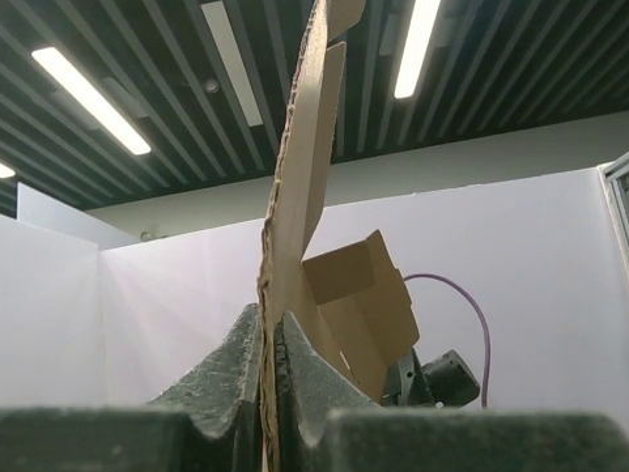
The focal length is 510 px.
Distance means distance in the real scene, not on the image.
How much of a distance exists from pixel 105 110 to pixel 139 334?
6.694 ft

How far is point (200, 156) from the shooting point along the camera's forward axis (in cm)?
359.2

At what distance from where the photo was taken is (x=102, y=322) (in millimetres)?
1028

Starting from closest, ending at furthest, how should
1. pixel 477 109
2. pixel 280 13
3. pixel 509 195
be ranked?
1. pixel 509 195
2. pixel 280 13
3. pixel 477 109

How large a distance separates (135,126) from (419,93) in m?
1.786

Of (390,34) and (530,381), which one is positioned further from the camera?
(390,34)

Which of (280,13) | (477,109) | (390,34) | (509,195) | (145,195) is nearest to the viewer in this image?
(509,195)

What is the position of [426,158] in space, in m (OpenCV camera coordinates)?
(0.873, -0.601, 4.114)

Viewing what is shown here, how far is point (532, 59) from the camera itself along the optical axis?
3.130m

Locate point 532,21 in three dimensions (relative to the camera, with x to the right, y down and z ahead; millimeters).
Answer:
(1136, -1119, 2787)

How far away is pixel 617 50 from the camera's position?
3175 mm

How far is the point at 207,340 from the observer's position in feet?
3.213

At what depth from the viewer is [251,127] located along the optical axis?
328.7 centimetres

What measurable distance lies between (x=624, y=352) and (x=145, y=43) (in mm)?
2254

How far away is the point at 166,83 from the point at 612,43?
2537 mm

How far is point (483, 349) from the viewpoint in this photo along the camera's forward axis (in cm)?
95.1

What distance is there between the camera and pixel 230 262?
0.999m

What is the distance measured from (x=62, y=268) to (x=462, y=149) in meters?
3.633

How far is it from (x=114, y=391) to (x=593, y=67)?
3.428 metres

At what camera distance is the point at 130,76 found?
2.561 meters

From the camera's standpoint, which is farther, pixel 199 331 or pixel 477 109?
pixel 477 109

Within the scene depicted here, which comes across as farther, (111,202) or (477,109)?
(111,202)

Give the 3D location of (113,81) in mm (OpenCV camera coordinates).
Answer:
(-1031, -790, 2570)
